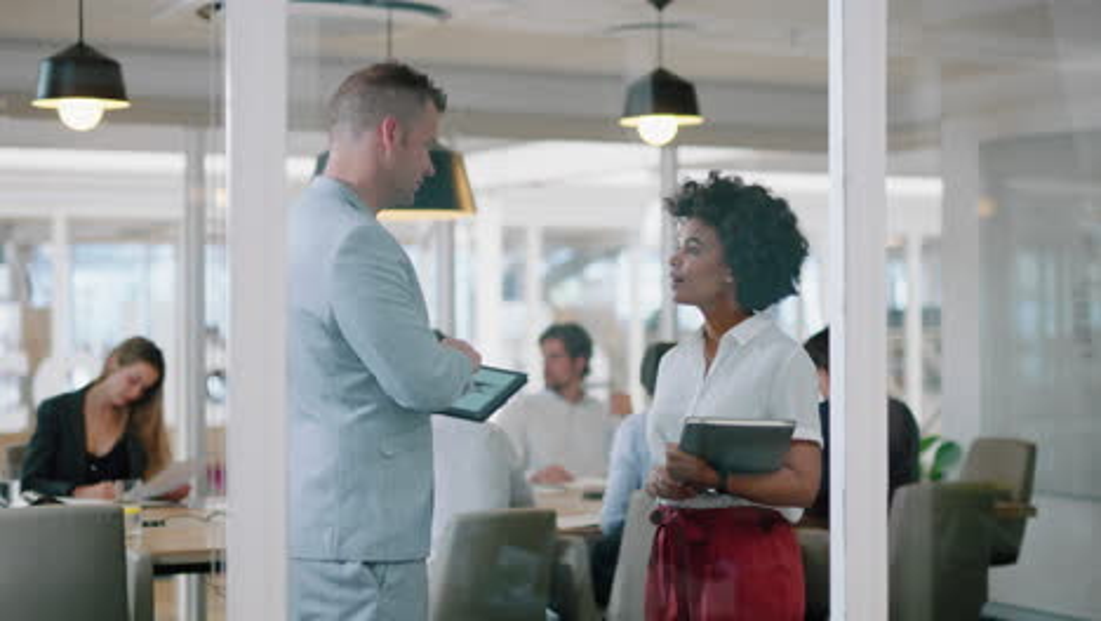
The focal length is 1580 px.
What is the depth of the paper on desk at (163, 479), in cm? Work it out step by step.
Edge pixels: (121, 498), (195, 467)
True size ≈ 21.1 cm
Size in pixels = √((195 − 121)² + (498 − 467)²) = 80 px
Depth = focal length × true size / size in pixels = 1580 × 21.1 / 80 = 416.7 cm
